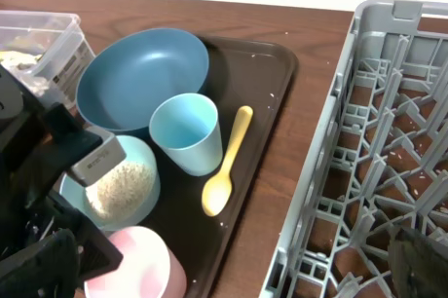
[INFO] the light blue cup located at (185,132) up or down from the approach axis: down
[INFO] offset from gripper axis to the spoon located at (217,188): left: 13 millimetres, then down: 139 millimetres
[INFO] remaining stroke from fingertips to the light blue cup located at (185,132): 288 millimetres
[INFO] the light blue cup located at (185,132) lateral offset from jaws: left: 53 millimetres
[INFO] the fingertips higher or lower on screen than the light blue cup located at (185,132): lower
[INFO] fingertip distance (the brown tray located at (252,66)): 425 millimetres
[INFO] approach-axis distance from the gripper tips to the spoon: 248 millimetres
